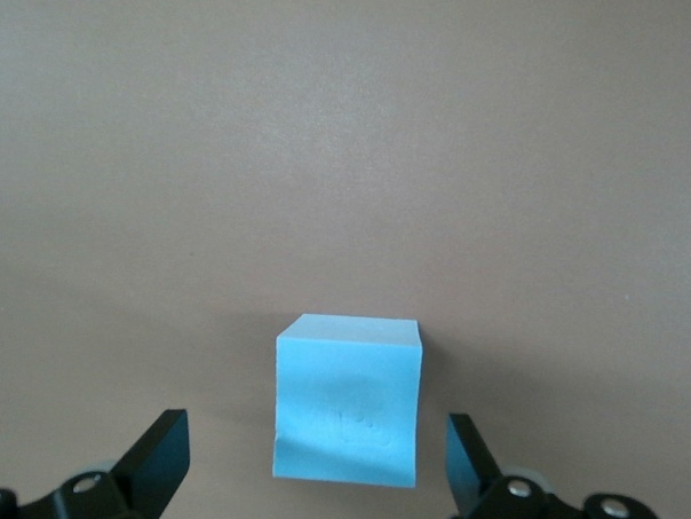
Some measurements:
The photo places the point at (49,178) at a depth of 252 mm.
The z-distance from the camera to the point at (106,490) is 106 mm.
